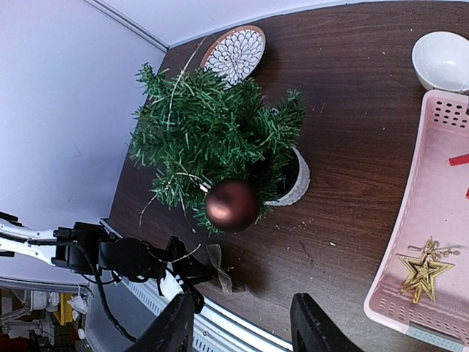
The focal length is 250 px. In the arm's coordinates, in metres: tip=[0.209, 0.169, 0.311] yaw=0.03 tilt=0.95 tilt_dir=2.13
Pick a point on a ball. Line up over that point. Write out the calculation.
Ball: pixel (231, 202)
Where the gripper would land: (359, 269)
Error right in the image ~ -0.059 m
Error up in the image ~ 0.070 m
Image right, in the arm's axes = (cos(yaw), sin(yaw)) = (cos(0.03), sin(0.03)) = (1.000, 0.030)
Image up, in the arm's axes = (-sin(yaw), cos(yaw)) = (-0.030, 1.000)
Move = error right * image right + error up * image up = -0.059 * (1.000, 0.030) + 0.070 * (-0.030, 1.000) = (-0.061, 0.068) m
New position = tip + move = (0.209, 0.169) + (-0.061, 0.068) = (0.148, 0.237) m
Distance to move = sqrt((-0.061)**2 + 0.068**2) = 0.091 m
Lined up already (within 0.02 m)? 0.091 >= 0.02, so no
